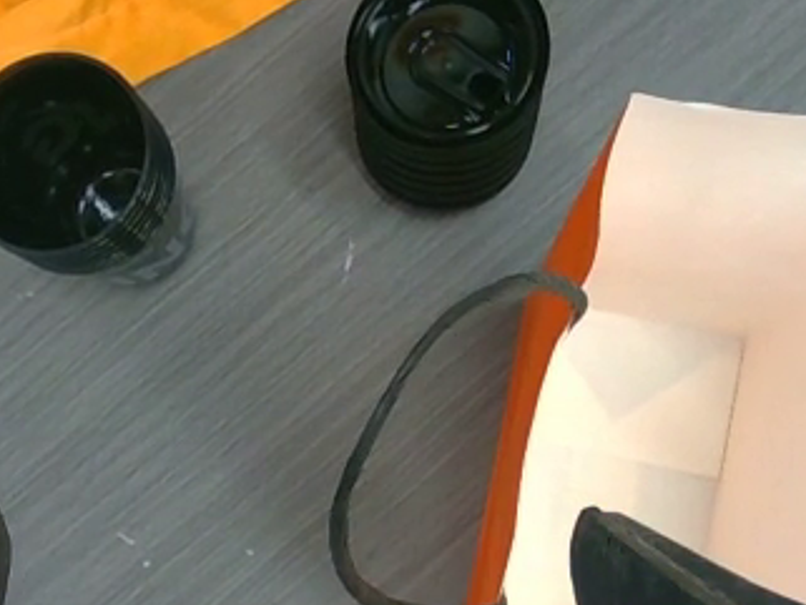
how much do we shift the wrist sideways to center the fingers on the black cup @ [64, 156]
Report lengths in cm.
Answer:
left by 11.4cm
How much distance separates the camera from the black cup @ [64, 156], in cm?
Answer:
approximately 48.3cm
